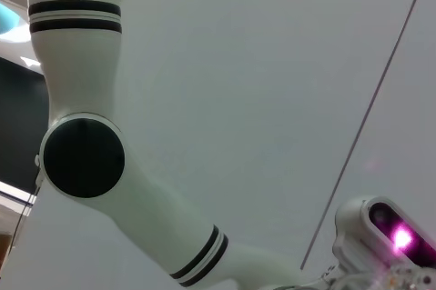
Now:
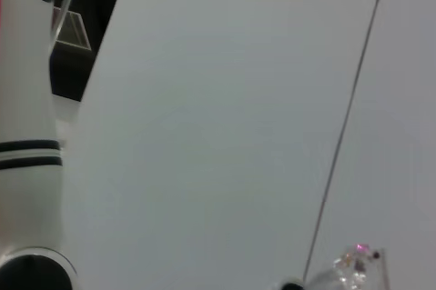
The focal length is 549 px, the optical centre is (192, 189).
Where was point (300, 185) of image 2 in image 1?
[344, 92]
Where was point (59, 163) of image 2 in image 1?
[119, 30]
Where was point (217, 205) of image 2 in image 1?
[256, 104]
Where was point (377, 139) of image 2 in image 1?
[431, 52]
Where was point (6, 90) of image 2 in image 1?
out of view
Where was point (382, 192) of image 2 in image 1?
[427, 107]
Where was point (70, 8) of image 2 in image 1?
out of view
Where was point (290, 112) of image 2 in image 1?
[345, 13]
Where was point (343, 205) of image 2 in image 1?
[385, 117]
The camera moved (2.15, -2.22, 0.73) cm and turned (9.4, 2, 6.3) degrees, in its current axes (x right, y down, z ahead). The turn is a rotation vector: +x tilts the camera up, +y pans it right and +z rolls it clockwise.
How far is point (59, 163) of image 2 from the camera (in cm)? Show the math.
In image 1: (119, 30)
Lens distortion: small
With the camera's turn undone = (119, 30) rotated by (-9.4, -2, -6.3) degrees = (90, 133)
Shift in x = 90 - 59 = 31 px
Pixels from centre = 90 - 192 = -102 px
Depth = (focal length * move right - pixels from centre * move ahead) / shift = (549 * 2.15 - (-102) * 0.73) / 31 = (1180.35 - (-74.46)) / 31 = 1254.81 / 31 = 40.5 cm
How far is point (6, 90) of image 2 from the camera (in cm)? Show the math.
In image 1: out of view, so can't triangulate
Depth ~ 37.9 cm
